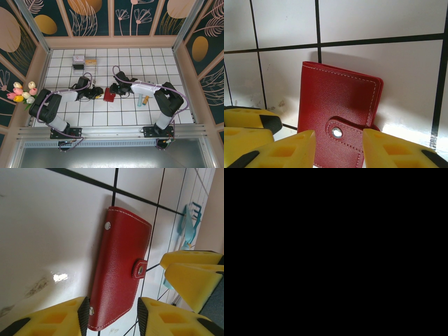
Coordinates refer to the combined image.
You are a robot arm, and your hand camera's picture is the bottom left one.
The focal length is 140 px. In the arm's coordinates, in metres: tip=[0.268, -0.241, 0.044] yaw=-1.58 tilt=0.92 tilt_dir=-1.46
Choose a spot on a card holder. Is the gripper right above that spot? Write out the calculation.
Card holder: pixel (120, 269)
Going straight down, the gripper lands at: (79, 285)
Error right in the image: about 0.032 m
Error up in the image: about 0.006 m
Image right, in the arm's axes = (cos(yaw), sin(yaw)) = (cos(-1.58), sin(-1.58)) = (-0.009, -1.000)
Image up, in the arm's axes = (-sin(yaw), cos(yaw)) = (1.000, -0.009)
Move = error right * image right + error up * image up = 0.032 * (-0.009, -1.000) + 0.006 * (1.000, -0.009) = (0.006, -0.032) m
Target = tip + move = (0.268, -0.241) + (0.006, -0.032) = (0.274, -0.273) m
Length of the move = sqrt(0.006^2 + (-0.032)^2) = 0.033 m
Lined up (within 0.02 m)? 0.033 >= 0.02, so no
